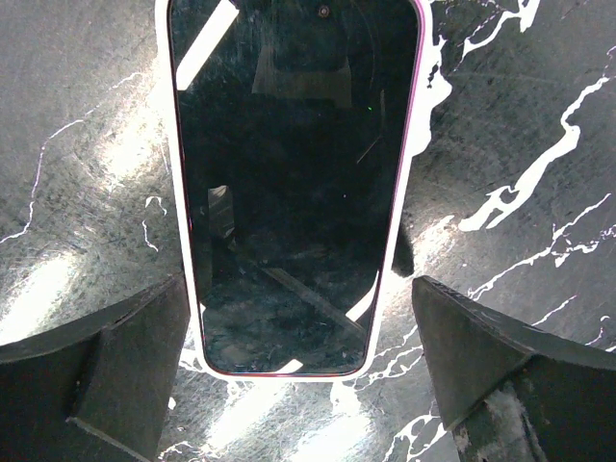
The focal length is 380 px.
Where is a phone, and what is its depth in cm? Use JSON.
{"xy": [294, 96], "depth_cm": 11.4}
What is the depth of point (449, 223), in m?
0.146
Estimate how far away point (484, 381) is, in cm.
8.7
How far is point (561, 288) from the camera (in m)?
0.163
